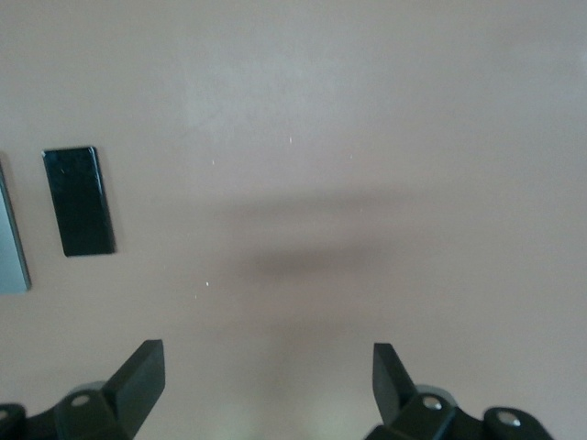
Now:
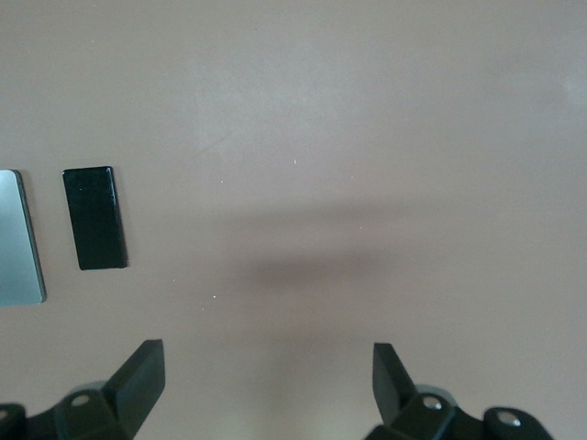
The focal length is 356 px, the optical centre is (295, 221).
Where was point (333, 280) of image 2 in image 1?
[332, 266]
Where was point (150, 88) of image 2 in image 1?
[134, 61]
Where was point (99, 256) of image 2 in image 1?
[85, 242]
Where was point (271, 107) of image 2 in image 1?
[265, 81]
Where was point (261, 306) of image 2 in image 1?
[257, 294]
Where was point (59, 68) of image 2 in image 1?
[34, 39]
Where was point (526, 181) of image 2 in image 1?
[537, 159]
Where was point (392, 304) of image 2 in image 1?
[393, 291]
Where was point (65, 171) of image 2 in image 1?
[46, 152]
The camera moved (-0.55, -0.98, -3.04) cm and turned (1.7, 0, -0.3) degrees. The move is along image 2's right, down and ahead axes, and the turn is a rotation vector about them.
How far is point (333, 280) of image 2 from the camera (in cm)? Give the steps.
Match in image 1: (332, 266)
Lens distortion: small
Without the rotation = (332, 266) rotated by (-1.7, 0, 0.3) degrees = (332, 277)
Disparity in y = 277 - 280 = -3 px, too small to triangulate
Depth by eye ≈ 57.4 cm
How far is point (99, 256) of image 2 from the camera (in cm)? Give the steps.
Match in image 1: (85, 242)
Lens distortion: small
Without the rotation = (85, 242) rotated by (-1.7, 0, 0.3) degrees = (84, 252)
Disparity in x = 84 - 99 = -15 px
Pixels from centre = 84 - 295 = -211 px
Depth = (focal length × move right - pixels from centre × move ahead) / disparity = (356 × (-0.55) - (-211) × (-3.04)) / (-15) = (-195.8 - 641.44) / (-15) = -837.24 / (-15) = 55.8 cm
